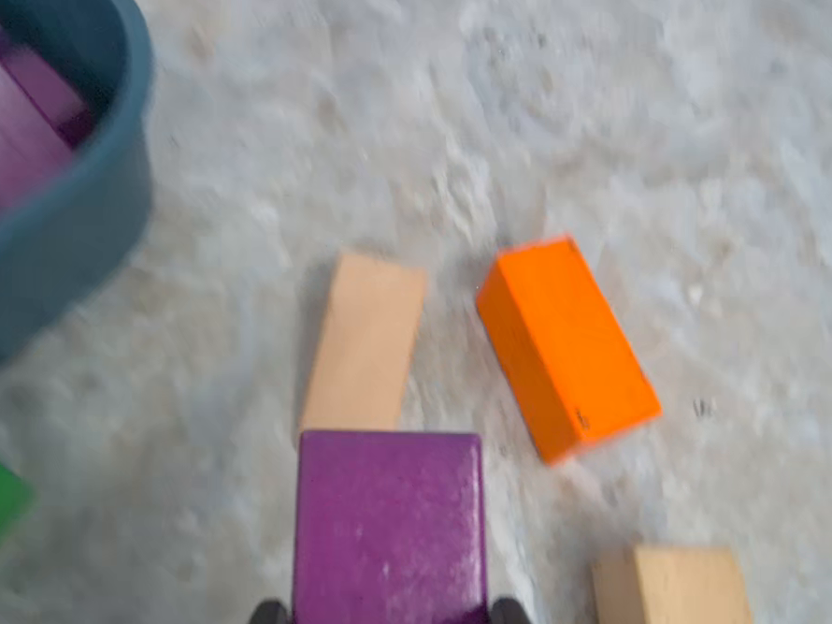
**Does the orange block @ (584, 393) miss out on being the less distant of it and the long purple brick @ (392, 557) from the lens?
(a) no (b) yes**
b

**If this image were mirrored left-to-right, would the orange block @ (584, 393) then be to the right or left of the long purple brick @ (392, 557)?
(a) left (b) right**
a

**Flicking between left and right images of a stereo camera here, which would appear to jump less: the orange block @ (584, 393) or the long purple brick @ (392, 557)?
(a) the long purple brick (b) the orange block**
b

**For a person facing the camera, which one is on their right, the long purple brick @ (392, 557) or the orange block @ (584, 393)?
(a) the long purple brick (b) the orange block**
a

